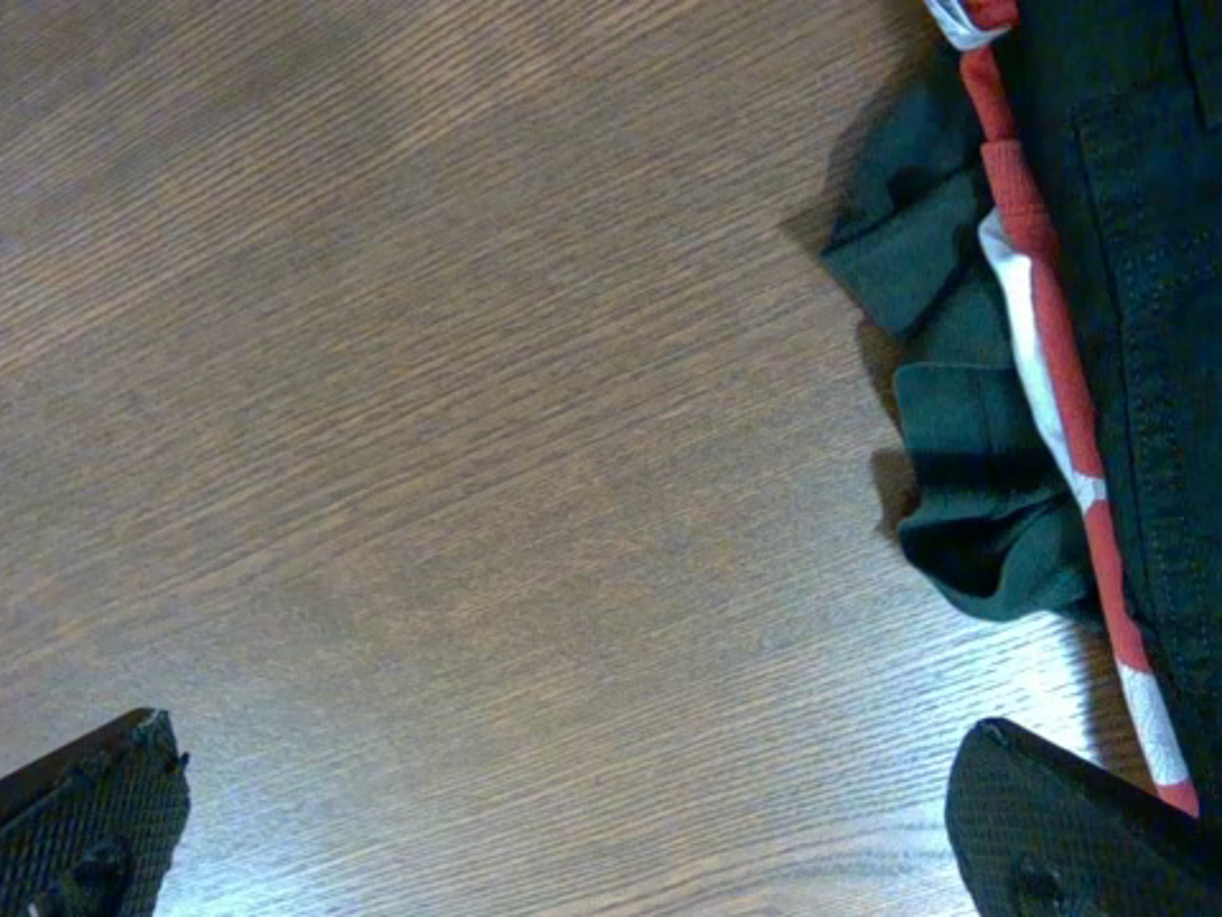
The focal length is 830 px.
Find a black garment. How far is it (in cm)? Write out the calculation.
Position in the image: (994, 538)
Edges: (883, 122), (1011, 617)
Size in pixels = √((1011 - 883)² + (617 - 122)²) = 511 px
True size ≈ 14.6 cm
Depth = focal length × true size / size in pixels = 830 × 14.6 / 511 = 23.7 cm
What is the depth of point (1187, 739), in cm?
22.8
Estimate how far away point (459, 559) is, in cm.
27.3
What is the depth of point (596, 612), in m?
0.270
